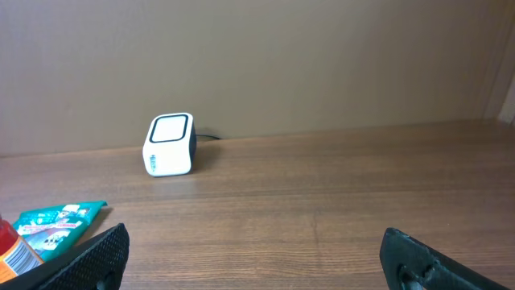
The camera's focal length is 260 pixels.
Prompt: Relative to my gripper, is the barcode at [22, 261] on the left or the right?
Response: left

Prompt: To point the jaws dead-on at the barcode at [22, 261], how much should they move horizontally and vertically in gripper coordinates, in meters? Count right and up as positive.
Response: [-0.190, -0.103]

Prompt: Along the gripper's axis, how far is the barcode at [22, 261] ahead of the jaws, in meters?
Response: 0.079

